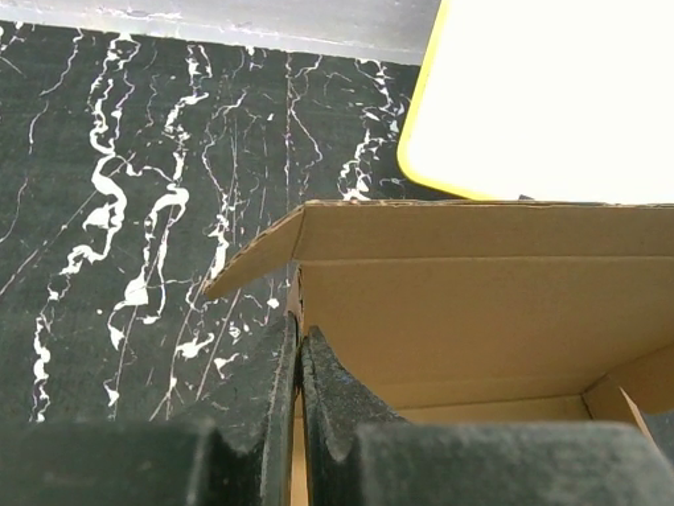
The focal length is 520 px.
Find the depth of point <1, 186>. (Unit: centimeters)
31.8 cm
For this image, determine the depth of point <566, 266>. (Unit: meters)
0.179 m
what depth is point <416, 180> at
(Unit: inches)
13.9 in
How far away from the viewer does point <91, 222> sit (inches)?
12.4 in
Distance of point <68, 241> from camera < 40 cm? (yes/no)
yes
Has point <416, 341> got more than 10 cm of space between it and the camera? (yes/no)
yes
